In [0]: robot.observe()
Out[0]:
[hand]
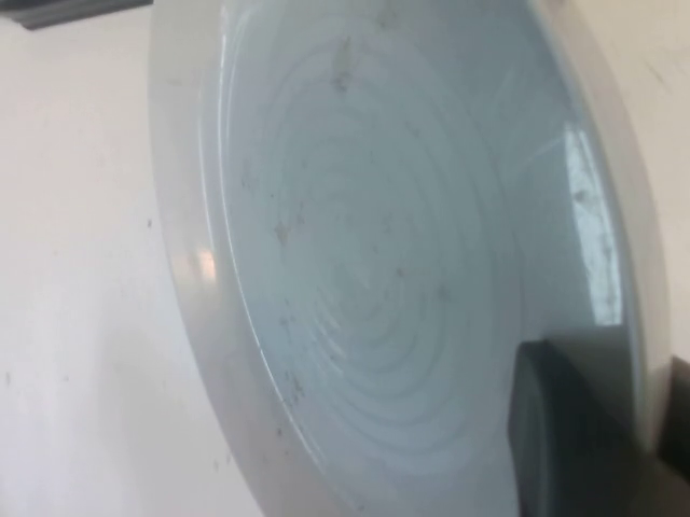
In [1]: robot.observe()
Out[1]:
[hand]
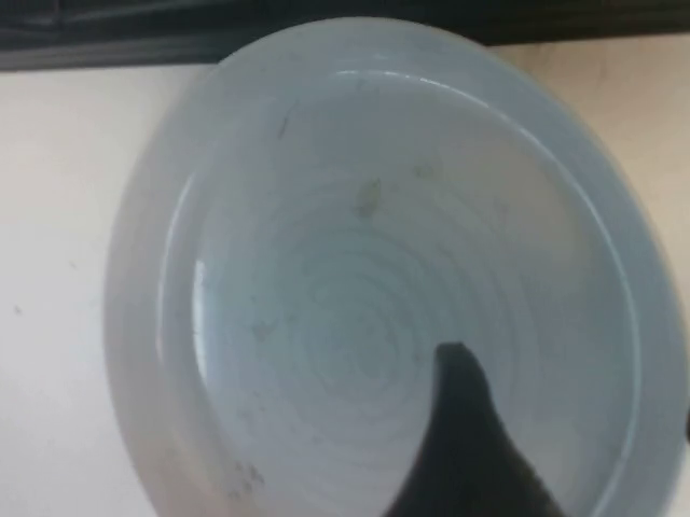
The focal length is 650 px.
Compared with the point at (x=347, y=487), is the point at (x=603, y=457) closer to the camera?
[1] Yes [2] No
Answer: [1]
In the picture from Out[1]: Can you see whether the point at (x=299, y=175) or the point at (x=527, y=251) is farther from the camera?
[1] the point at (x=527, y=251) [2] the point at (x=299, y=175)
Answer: [2]
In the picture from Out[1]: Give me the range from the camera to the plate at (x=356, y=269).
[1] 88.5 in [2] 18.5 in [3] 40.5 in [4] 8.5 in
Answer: [4]
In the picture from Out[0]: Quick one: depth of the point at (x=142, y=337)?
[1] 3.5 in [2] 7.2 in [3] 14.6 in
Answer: [3]
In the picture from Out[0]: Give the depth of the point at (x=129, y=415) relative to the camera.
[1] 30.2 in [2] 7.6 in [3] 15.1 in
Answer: [3]
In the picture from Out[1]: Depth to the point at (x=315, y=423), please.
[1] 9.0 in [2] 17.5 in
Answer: [1]
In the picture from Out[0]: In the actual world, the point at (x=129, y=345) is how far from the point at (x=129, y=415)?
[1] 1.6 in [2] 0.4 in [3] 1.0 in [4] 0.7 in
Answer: [1]
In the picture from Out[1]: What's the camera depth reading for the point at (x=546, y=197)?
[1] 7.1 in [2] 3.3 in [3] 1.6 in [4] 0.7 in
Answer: [1]
